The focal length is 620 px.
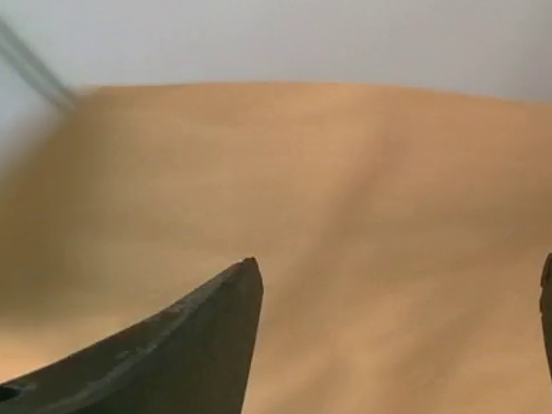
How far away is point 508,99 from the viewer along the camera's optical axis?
672 millimetres

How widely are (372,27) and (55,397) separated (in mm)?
665

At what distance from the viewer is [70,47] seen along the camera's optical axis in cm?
92.1

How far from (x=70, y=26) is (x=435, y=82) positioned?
49.8 cm

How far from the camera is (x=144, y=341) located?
100mm

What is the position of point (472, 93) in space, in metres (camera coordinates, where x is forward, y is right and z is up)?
(0.689, 0.227, 0.132)

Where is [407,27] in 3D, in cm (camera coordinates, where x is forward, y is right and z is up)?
(67.1, 14.6, 19.9)

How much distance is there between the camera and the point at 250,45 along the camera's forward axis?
0.781 meters

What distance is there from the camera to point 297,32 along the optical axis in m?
0.737

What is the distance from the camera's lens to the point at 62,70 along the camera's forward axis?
3.156ft

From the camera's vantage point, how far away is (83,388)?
81 millimetres

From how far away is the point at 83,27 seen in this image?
2.897ft

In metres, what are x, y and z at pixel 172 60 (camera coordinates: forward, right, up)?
(0.855, -0.130, 0.192)

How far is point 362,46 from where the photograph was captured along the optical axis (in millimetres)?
713
